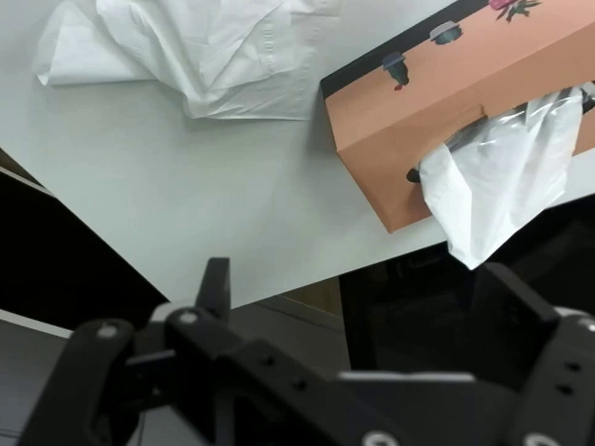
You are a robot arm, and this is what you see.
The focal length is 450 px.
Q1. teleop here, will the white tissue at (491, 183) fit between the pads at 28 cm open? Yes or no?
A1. Yes

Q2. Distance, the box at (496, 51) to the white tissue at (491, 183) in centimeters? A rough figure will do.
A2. 10 cm

